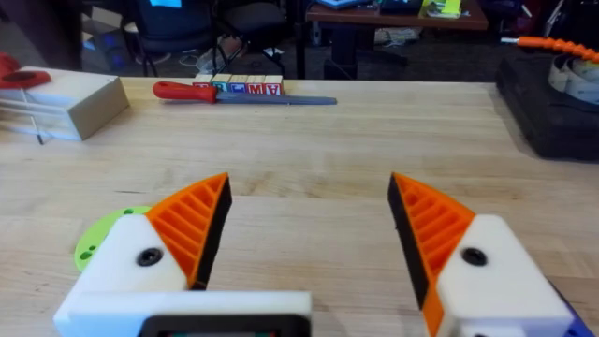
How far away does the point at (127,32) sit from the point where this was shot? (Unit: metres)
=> Around 2.59 m.
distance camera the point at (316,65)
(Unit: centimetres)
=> The camera is 285 cm from the point at (316,65).
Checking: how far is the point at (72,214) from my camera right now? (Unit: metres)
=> Depth: 0.39 m.
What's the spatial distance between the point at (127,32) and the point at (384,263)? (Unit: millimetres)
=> About 2879 mm, straight-line.
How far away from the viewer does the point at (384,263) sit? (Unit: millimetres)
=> The camera is 336 mm from the point at (384,263).
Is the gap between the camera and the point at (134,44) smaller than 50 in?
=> no
